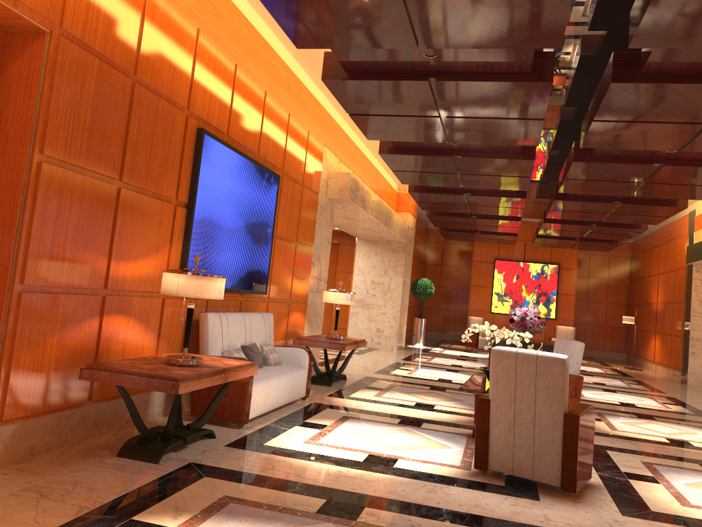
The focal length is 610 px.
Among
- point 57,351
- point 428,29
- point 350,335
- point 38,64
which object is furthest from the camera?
point 350,335

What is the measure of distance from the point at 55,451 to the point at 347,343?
4398mm

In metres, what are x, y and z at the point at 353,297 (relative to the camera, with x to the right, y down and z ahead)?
(0.03, 0.80, 8.35)

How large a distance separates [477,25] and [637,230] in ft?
34.5

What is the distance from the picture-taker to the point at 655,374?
1586cm

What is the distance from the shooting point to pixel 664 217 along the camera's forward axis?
37.7 feet

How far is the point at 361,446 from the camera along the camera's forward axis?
5.01 m

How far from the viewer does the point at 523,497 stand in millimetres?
4077

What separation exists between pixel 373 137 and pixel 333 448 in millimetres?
4264

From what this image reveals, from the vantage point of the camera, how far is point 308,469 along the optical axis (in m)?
4.21

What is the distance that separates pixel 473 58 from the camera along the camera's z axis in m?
5.30

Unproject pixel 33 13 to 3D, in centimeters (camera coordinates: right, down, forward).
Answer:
(-187, -133, 358)

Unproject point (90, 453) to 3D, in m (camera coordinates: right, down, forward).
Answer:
(-1.74, 1.43, 4.06)

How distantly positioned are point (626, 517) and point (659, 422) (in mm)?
4662

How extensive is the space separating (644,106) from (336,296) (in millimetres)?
4366

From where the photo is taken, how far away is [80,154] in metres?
4.02

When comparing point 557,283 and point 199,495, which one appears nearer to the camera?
point 199,495

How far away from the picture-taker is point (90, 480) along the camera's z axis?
354 centimetres

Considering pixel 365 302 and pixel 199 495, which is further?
pixel 365 302

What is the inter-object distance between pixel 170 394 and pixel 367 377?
14.4 feet

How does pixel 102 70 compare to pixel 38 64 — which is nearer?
pixel 38 64

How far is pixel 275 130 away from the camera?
729 cm

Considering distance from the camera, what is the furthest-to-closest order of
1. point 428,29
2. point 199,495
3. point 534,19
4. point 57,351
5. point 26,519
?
point 428,29 > point 534,19 > point 57,351 > point 199,495 > point 26,519
